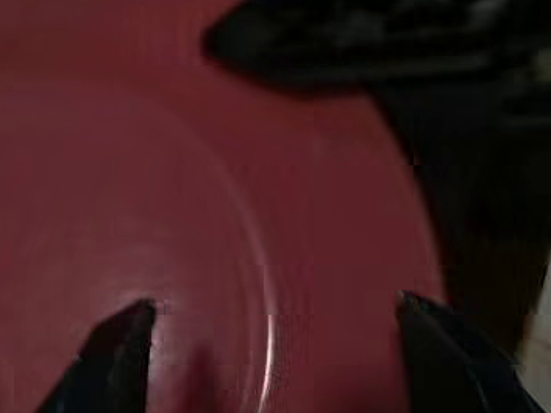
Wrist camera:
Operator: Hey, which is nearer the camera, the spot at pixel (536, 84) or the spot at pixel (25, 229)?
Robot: The spot at pixel (536, 84).
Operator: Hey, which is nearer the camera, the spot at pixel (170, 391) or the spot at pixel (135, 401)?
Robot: The spot at pixel (135, 401).
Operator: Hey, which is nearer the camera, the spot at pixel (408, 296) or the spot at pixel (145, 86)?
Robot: The spot at pixel (408, 296).
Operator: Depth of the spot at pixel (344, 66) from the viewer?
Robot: 146 mm.
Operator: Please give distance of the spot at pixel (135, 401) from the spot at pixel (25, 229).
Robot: 85 mm.
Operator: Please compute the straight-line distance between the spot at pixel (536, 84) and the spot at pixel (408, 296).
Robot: 58 mm.
